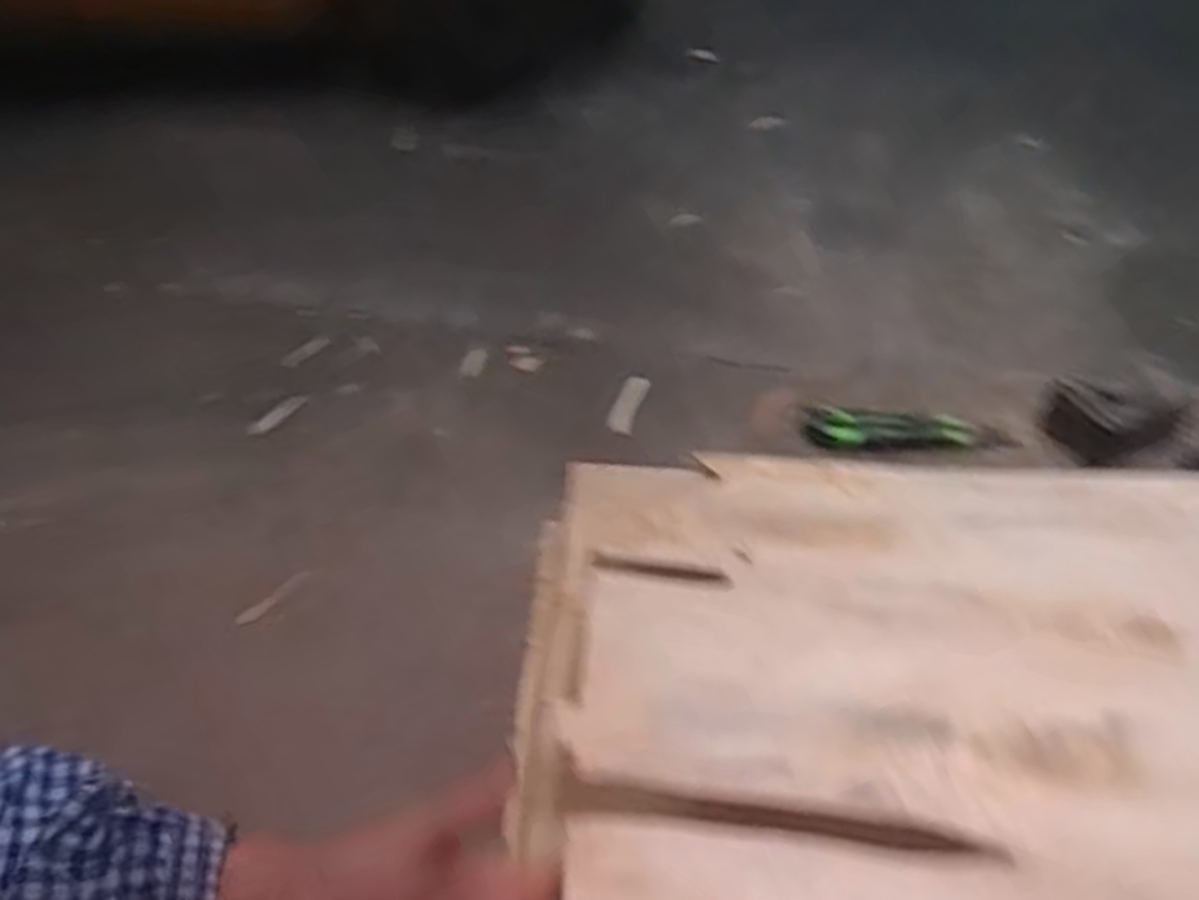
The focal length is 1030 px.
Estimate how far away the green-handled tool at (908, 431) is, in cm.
95.4
